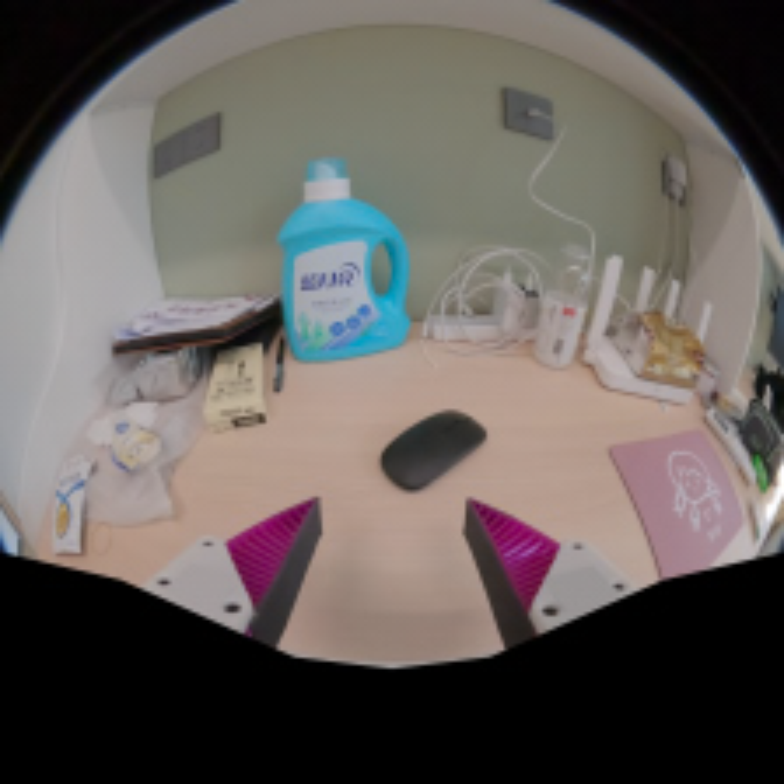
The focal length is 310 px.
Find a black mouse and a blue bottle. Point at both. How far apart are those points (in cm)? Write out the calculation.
Black mouse: at (435, 446), depth ≈ 27.3 cm
Blue bottle: at (334, 309), depth ≈ 38.4 cm
Difference in the image plane ≈ 19.3 cm
Depth difference = 38.4 - 27.3 = 11.1 cm
Distance = sqrt(difference in the image plane^2 + depth difference^2) = sqrt(19.3^2 + 11.1^2) = 22.3 cm
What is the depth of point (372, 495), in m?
0.256
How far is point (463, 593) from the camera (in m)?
0.182
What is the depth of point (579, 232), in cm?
40.4
